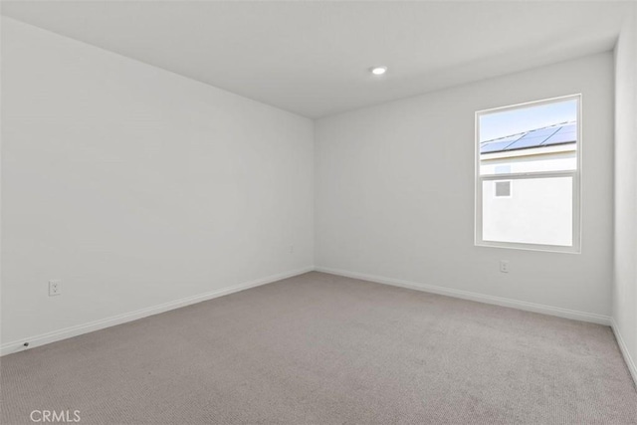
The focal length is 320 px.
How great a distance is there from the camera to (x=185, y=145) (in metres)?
3.45

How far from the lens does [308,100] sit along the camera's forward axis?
4191 millimetres

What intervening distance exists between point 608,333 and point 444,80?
2826 millimetres

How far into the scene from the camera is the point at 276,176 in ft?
14.9

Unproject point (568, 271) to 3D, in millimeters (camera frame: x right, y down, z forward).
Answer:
(2404, 564, 3047)

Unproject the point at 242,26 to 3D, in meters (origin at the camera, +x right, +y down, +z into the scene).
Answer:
(-0.59, -1.44, 2.46)

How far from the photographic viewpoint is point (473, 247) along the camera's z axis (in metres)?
3.61

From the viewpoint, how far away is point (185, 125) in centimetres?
344

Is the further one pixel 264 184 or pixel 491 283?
pixel 264 184

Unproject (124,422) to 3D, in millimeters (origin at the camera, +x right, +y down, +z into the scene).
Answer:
(-978, 1061, 1603)

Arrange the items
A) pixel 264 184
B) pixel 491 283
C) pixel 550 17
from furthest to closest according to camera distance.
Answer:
pixel 264 184
pixel 491 283
pixel 550 17

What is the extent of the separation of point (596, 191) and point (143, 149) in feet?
14.0

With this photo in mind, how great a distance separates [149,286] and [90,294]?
51 centimetres

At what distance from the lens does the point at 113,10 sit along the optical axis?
2262 mm

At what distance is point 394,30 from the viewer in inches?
98.9

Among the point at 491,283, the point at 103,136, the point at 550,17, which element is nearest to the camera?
the point at 550,17

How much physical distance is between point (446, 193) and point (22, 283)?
13.5 feet

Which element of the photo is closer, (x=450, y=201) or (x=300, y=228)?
(x=450, y=201)

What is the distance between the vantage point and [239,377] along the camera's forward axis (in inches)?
79.3

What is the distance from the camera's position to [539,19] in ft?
7.77

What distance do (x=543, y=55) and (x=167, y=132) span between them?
12.2 ft

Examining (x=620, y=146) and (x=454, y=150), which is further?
(x=454, y=150)

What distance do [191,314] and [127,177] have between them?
1.46 metres
